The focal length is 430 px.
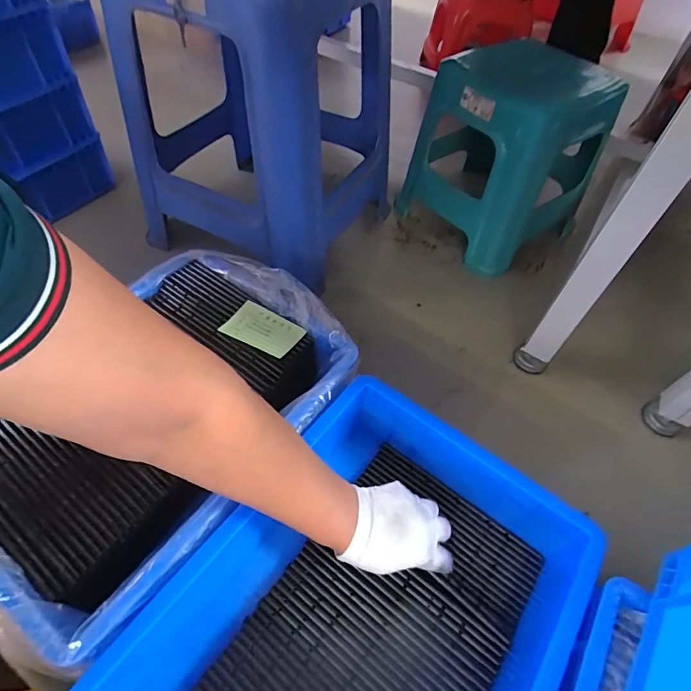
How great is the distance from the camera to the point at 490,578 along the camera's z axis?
0.481 m

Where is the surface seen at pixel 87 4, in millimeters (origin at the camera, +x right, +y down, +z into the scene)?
(-770, -1016, 1291)

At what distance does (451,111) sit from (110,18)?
48.0cm

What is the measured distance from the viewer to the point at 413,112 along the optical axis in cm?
100.2

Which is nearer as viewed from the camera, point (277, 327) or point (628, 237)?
point (628, 237)

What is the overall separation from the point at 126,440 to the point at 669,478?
65.1cm

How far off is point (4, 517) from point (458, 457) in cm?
46.3

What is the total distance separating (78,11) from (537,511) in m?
1.772

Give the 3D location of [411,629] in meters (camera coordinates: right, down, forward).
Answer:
(0.068, 0.293, 0.447)

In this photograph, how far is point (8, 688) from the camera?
416 millimetres

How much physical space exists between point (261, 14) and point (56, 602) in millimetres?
611

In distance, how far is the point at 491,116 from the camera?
2.050 feet

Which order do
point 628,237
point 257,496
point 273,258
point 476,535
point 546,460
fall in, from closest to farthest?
point 257,496, point 628,237, point 476,535, point 546,460, point 273,258

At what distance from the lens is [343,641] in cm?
43.6

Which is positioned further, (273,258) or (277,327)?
(273,258)

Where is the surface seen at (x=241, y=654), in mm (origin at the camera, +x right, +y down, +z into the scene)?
(-102, 302, 425)

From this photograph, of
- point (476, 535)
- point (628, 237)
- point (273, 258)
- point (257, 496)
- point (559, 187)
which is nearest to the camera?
point (257, 496)

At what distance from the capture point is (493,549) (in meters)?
0.499

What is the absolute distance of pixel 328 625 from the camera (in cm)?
44.4

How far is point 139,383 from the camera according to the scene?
9.36 inches

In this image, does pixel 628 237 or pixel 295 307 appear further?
pixel 295 307

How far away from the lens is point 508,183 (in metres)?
0.717

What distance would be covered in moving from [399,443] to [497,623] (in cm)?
21.1
